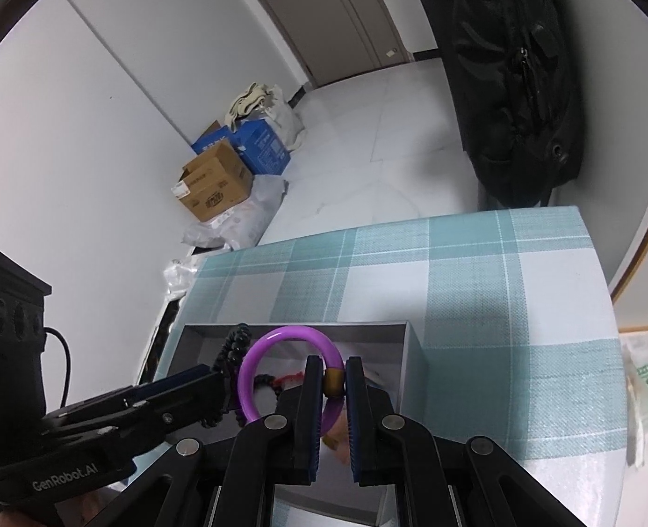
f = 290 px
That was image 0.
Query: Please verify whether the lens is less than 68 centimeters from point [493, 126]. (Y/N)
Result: Y
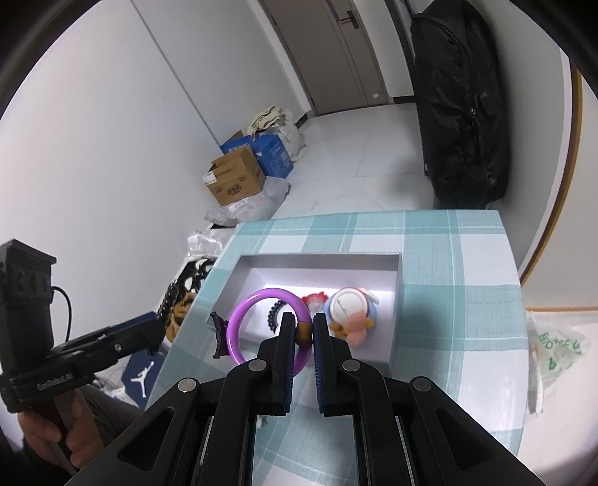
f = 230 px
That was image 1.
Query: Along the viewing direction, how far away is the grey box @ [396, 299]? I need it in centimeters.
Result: 16.5 centimeters, roughly.
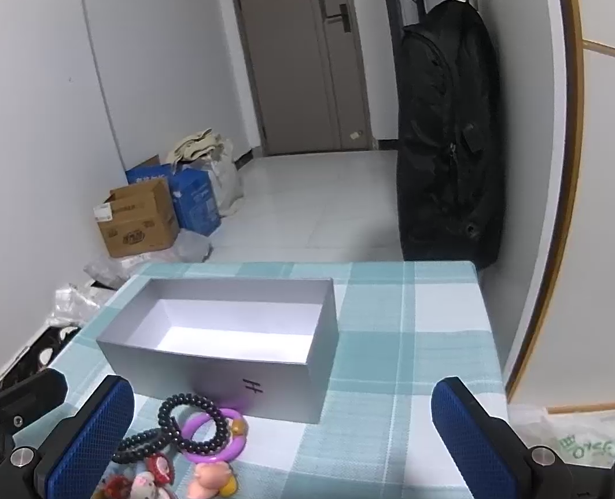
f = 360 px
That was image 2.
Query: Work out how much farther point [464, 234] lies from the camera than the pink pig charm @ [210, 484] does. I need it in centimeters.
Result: Roughly 29.2 centimeters farther from the camera.
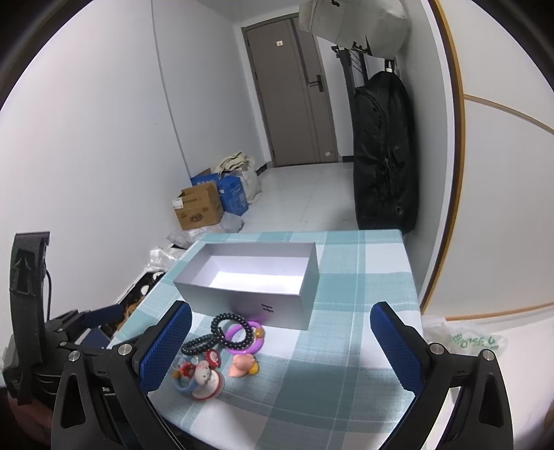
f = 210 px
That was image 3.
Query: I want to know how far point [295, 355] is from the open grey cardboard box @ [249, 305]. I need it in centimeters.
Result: About 7.8 centimeters apart.
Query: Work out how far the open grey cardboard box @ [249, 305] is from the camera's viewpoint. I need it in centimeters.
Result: Somewhere near 23.5 centimeters.
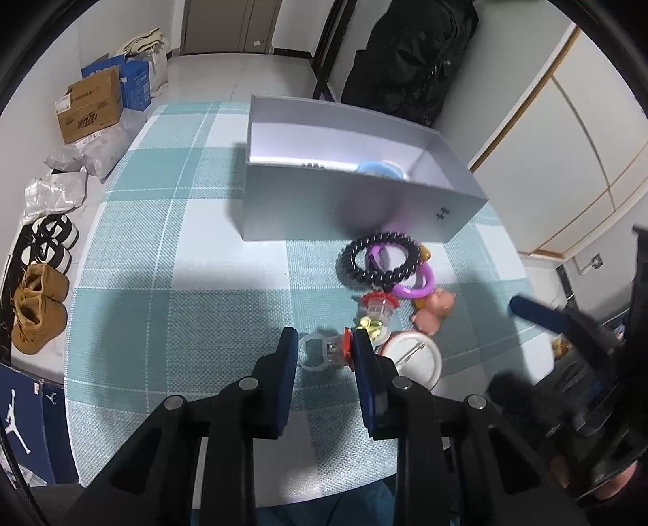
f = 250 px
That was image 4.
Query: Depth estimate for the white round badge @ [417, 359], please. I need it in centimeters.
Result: 13.7 centimeters, roughly.
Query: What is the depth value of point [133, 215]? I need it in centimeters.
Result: Looks like 13.9 centimeters.
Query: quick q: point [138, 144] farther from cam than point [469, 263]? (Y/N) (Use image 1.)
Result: Y
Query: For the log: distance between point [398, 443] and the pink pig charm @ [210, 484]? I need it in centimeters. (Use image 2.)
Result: ~12.5 centimeters
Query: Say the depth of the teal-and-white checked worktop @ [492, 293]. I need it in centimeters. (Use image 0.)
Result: Its depth is about 17.7 centimeters.
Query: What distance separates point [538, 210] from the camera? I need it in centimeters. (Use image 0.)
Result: It's 19.3 centimeters away.
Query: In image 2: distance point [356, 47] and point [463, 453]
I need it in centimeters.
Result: Estimated: 253.6 centimeters.
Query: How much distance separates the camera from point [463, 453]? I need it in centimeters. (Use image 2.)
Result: Roughly 7.8 centimeters from the viewpoint.
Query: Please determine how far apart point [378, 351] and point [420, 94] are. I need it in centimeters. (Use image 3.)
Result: Roughly 45.9 centimeters.
